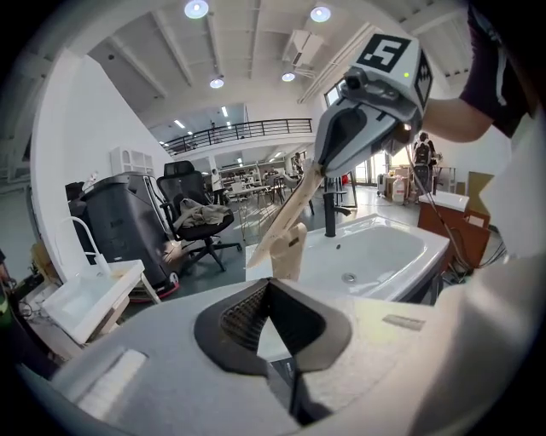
Comparing the spot at <245, 232> and the pale wooden toothbrush at pixel <291, 209>, the smaller distance from the camera belongs to the pale wooden toothbrush at pixel <291, 209>.
Comparing the spot at <280, 130> and the spot at <310, 265>, the smaller distance from the camera belongs to the spot at <310, 265>.
Comparing the spot at <340, 269> and the spot at <316, 112>, the smaller distance from the camera belongs to the spot at <340, 269>.
Comparing the spot at <229, 174> and the spot at <319, 139>, the smaller distance from the camera belongs to the spot at <319, 139>.
Measured point to point, the spot at <229, 174> and the pale wooden toothbrush at pixel <291, 209> are 6.36 meters apart.
